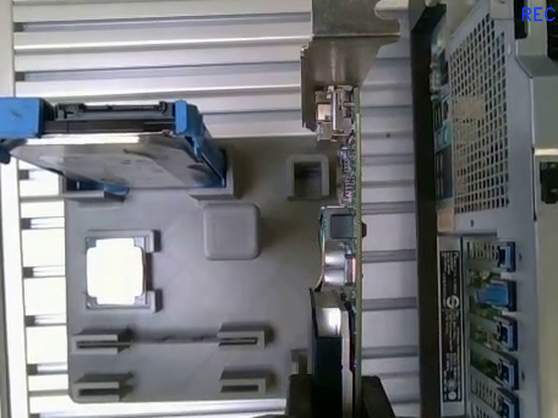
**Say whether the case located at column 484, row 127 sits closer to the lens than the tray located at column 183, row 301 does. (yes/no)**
yes

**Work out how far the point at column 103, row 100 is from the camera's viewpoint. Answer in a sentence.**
From the viewpoint of this photo, the point at column 103, row 100 is 40.4 cm away.

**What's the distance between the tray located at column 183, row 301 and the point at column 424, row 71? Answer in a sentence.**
The distance from the tray located at column 183, row 301 to the point at column 424, row 71 is 26.0 cm.

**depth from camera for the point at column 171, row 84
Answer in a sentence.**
The point at column 171, row 84 lies at roughly 40.3 cm from the camera.

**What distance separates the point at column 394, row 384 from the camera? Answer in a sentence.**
The point at column 394, row 384 lies at roughly 38.1 cm from the camera.

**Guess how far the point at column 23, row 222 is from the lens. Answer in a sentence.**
The estimated depth of the point at column 23, row 222 from the camera is 39.7 cm.

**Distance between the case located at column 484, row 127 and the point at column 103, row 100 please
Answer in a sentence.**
The distance from the case located at column 484, row 127 to the point at column 103, row 100 is 29.2 cm.

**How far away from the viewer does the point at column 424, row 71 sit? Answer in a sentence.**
The point at column 424, row 71 is at a depth of 37.4 cm.

